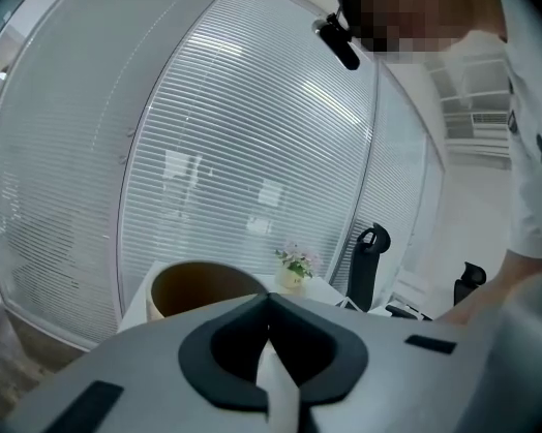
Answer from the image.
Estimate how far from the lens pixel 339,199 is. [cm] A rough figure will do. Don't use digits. Seventy-nine centimetres.
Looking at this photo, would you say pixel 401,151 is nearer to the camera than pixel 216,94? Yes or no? No.
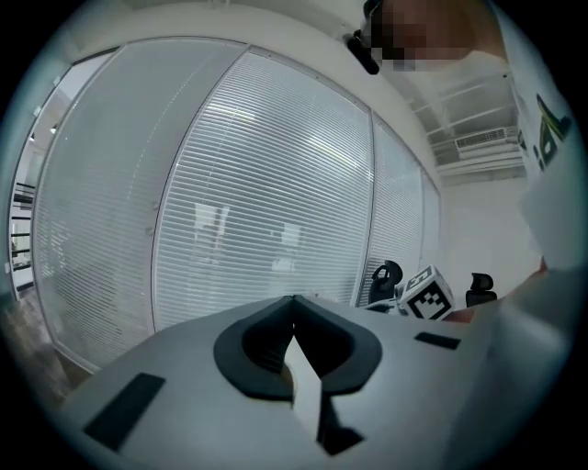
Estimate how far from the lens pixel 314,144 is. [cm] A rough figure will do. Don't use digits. Sixty-six centimetres.
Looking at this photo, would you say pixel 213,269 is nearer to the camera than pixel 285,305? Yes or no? No.
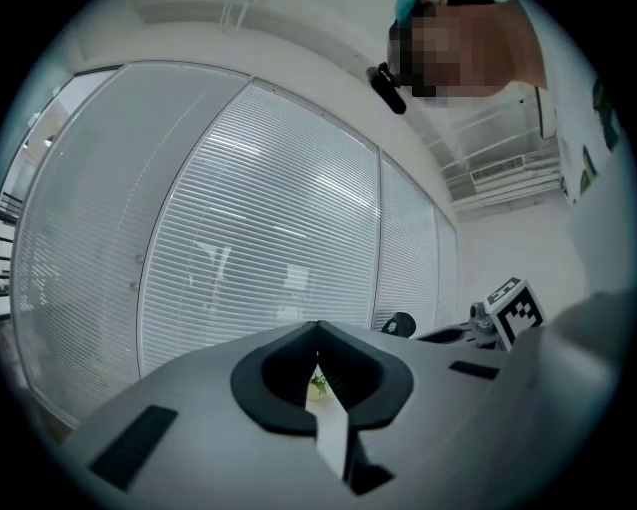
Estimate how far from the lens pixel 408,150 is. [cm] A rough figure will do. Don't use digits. One hundred forty-four centimetres.
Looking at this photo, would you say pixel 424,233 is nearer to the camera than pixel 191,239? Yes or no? No.
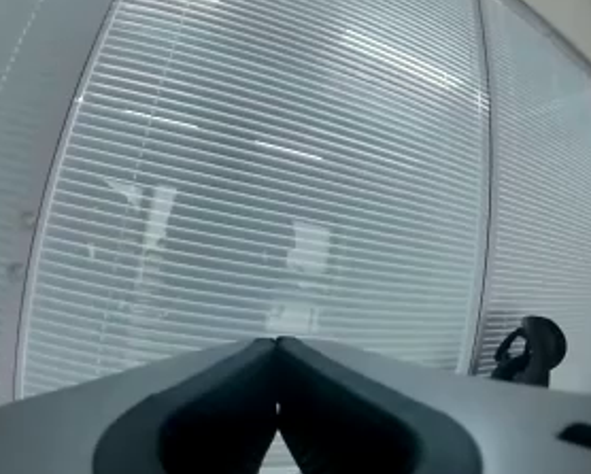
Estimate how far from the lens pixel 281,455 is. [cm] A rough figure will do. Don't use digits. Sixty-two centimetres.
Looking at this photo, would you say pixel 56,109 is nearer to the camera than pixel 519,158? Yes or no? Yes.
